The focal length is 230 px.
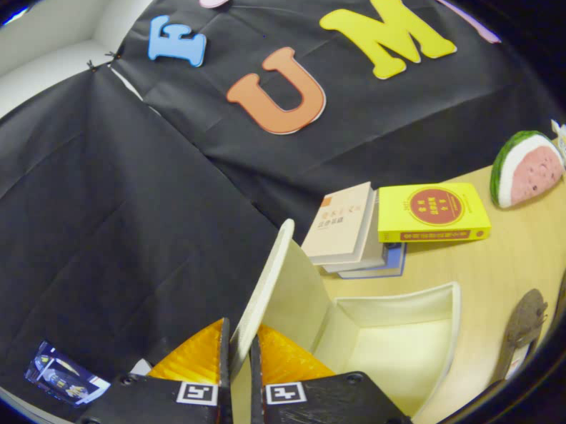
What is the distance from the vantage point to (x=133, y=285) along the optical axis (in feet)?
2.275

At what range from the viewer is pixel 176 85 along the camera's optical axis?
0.829 m

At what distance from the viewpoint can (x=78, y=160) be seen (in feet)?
2.037

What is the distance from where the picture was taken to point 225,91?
79.0 centimetres

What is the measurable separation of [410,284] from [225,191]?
0.828m

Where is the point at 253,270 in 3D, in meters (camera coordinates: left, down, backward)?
(0.126, 0.297, -0.979)

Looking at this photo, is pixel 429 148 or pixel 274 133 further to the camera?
pixel 274 133

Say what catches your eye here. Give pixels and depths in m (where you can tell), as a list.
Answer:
- raised lid (263, 289)
- table (505, 267)
- watermelon slice (526, 168)
- yellow book (432, 213): 0.441 m
- open box (444, 348)

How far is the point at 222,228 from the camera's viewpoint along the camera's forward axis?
3.108 ft

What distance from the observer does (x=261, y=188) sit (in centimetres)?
102.3

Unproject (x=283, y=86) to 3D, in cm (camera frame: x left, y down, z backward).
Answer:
(-2.1, -51.0, -70.6)

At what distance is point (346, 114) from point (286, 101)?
22.0cm

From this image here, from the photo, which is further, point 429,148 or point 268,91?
point 268,91

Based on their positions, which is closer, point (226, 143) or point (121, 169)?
point (121, 169)

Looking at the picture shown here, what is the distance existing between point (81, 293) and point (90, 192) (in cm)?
45.1

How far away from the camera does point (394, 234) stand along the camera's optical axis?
45.9 centimetres

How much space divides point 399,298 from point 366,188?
0.433m

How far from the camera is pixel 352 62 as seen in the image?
550mm
